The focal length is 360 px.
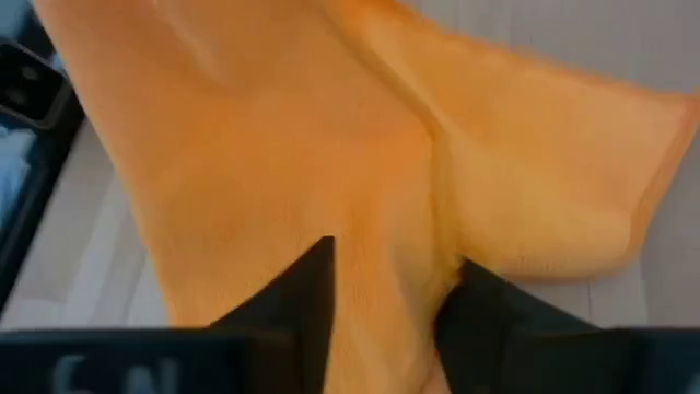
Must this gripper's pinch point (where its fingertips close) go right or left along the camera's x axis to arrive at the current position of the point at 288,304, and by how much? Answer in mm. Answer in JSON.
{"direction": "left", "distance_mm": 22}

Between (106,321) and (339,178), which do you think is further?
(106,321)

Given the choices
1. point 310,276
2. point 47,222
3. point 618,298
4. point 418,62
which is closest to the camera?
point 310,276

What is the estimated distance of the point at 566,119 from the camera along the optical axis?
153 mm

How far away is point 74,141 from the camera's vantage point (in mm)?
250

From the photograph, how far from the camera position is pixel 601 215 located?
0.139 meters

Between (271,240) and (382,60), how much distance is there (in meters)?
0.104

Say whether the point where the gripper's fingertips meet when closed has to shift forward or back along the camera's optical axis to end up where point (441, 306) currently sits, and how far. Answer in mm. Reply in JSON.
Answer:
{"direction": "back", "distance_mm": 21}

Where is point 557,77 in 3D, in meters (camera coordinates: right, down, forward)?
(0.093, -0.055, 0.160)

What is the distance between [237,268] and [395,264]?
0.080 m

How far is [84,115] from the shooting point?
259mm

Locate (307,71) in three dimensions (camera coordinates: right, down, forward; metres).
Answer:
(-0.022, -0.064, 0.181)

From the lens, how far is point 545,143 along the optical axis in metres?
0.150

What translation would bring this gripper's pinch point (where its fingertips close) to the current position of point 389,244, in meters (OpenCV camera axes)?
(0.006, 0.002, 0.046)

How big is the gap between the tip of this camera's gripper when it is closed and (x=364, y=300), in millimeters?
52

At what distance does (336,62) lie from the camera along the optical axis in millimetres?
179

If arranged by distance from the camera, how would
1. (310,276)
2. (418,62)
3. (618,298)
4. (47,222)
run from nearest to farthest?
(310,276), (618,298), (418,62), (47,222)

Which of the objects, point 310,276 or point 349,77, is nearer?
point 310,276

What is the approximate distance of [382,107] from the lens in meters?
0.169

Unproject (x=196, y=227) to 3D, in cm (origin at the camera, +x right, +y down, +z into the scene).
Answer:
(-7.9, 1.5, 18.2)

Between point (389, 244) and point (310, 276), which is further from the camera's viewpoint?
point (389, 244)

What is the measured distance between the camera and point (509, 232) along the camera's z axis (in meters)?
0.144

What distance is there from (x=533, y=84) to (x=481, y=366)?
13.7 centimetres

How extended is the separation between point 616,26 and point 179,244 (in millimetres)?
241

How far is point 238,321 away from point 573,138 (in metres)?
0.151

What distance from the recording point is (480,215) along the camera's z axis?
0.148 meters

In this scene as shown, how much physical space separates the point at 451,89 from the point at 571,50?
6.5cm
